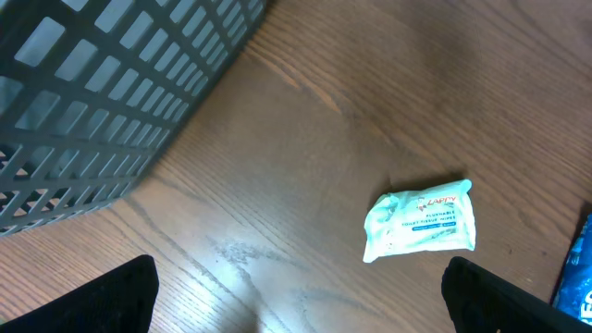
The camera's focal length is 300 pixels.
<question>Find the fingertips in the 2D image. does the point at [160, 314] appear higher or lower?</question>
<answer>Lower.</answer>
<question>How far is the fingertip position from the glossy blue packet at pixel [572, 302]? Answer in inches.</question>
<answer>16.5 inches.</answer>
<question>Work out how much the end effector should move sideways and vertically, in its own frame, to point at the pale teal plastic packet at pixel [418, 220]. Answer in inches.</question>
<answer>5.4 inches to the right and 5.1 inches down.</answer>
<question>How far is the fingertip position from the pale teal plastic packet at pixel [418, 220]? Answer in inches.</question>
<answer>11.0 inches.</answer>
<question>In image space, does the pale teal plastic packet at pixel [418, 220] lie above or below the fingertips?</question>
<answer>Above.</answer>
